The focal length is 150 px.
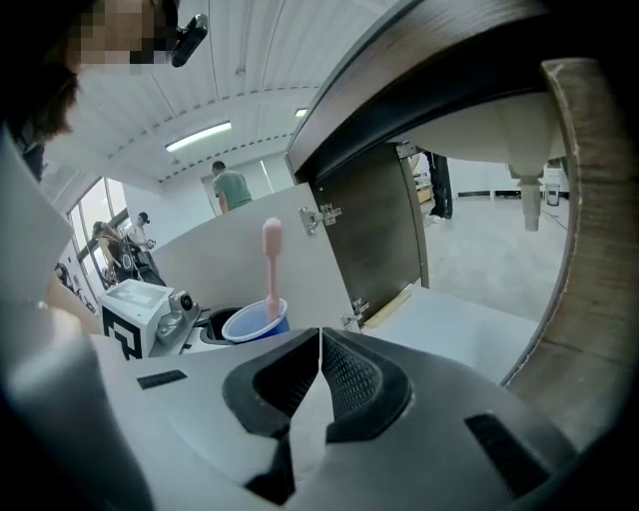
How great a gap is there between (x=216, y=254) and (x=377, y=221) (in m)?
0.418

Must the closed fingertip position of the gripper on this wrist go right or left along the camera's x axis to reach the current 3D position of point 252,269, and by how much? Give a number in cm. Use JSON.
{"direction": "left", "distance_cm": 12.4}

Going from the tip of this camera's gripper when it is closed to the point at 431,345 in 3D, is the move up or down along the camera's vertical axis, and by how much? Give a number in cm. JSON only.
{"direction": "down", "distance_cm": 17.7}

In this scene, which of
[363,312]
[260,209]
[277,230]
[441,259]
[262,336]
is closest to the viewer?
[277,230]

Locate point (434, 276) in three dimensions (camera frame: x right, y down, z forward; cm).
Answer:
(72.2, 13.9, 81.2)

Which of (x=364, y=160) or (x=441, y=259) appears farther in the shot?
(x=441, y=259)

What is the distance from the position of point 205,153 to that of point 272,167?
1832 millimetres

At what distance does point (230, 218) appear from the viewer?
0.251m

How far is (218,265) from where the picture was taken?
0.826 feet

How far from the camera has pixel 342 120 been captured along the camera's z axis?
0.459 ft

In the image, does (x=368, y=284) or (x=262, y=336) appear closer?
(x=262, y=336)

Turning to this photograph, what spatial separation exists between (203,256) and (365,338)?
0.294 meters

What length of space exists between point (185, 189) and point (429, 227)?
5.239m

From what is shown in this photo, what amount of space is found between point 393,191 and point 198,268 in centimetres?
56.7

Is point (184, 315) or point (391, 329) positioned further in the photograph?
point (391, 329)

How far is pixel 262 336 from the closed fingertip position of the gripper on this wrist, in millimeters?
51

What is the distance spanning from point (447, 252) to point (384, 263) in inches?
37.42

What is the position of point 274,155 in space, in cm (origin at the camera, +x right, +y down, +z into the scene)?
(-133.6, -290.7, 383.4)

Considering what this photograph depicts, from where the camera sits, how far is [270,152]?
3.684 metres

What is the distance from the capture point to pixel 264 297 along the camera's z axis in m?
0.292

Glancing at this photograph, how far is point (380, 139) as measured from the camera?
13.4cm

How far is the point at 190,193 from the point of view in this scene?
3.083m

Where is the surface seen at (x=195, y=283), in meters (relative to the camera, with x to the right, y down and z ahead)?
(-0.238, 0.055, 0.237)

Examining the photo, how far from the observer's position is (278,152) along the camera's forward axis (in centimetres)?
378.2

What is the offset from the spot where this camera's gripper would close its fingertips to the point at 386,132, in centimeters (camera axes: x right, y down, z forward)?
(7.5, -17.8, 1.5)

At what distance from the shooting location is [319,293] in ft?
1.120

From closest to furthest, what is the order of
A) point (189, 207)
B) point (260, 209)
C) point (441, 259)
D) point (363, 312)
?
point (260, 209) → point (363, 312) → point (441, 259) → point (189, 207)
